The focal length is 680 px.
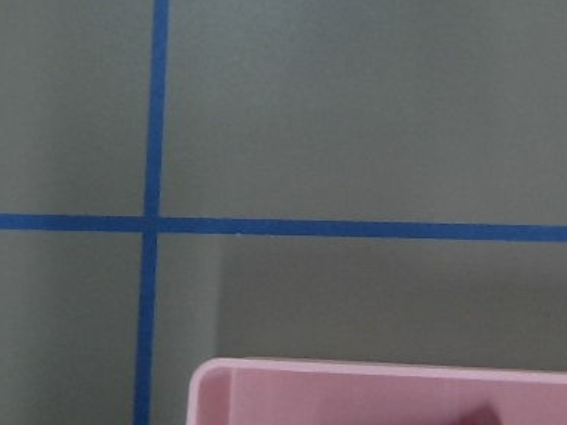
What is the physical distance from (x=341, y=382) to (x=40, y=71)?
0.279 m

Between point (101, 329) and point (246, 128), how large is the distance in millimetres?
157

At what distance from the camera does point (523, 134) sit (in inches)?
17.25

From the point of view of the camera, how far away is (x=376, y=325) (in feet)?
1.405

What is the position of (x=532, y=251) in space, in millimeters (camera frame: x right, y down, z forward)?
(156, 24, 431)

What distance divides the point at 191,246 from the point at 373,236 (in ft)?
0.380

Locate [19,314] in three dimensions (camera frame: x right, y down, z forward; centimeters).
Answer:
(-16.7, 6.5, 43.4)

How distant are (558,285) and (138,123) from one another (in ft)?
0.938

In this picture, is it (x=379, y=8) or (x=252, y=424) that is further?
(x=379, y=8)

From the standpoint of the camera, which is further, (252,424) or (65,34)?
(65,34)

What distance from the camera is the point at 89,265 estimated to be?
436 mm

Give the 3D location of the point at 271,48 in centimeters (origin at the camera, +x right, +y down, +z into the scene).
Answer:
(-0.8, -10.8, 44.8)

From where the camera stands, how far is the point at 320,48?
44.7cm

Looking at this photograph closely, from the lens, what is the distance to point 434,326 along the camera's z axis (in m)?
0.428

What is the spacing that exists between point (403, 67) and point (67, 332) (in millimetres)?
274

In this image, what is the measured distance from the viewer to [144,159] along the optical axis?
442mm

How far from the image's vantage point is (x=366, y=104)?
0.443 metres

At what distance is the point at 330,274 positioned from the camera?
0.432 m

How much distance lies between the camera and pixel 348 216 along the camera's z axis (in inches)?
17.15

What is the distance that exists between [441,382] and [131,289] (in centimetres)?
20.1
